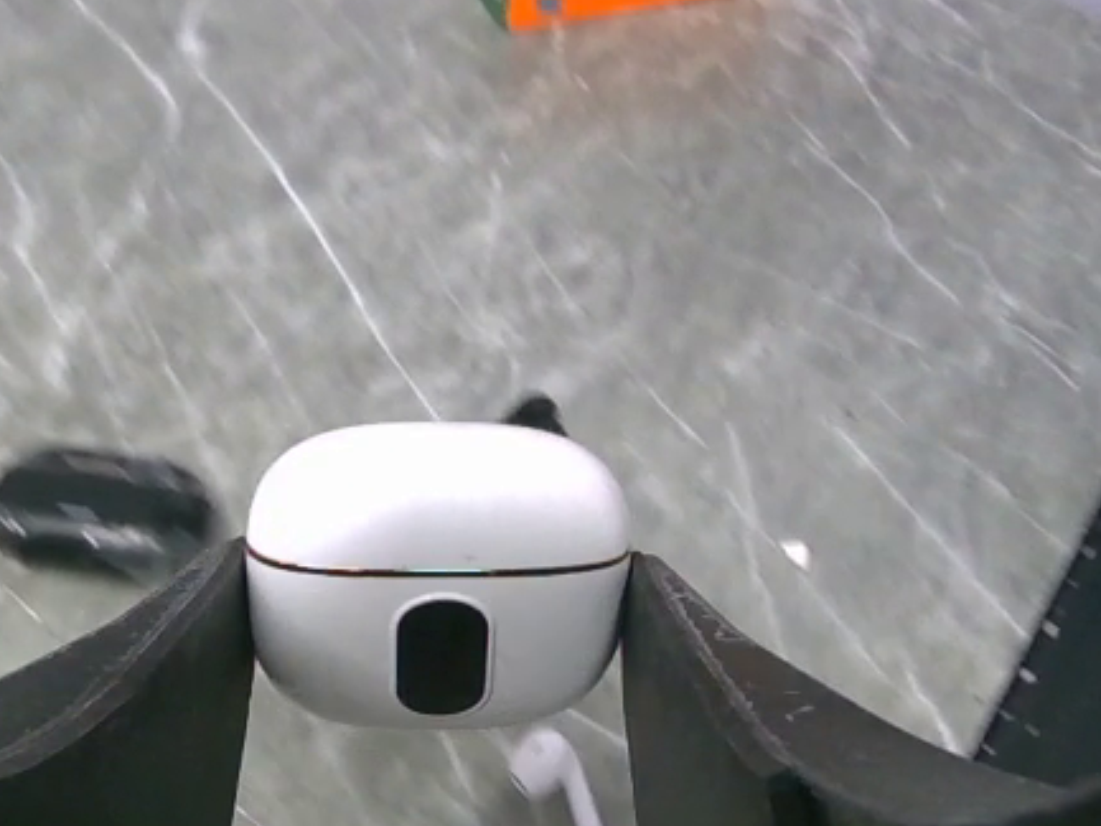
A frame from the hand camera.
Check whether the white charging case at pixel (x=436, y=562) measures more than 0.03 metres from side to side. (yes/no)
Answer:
yes
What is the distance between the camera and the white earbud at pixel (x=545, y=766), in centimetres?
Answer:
About 27 centimetres.
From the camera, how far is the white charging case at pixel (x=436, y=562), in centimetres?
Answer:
Roughly 13 centimetres from the viewpoint.
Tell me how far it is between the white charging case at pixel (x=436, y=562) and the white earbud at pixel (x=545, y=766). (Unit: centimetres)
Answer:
Just about 16 centimetres.
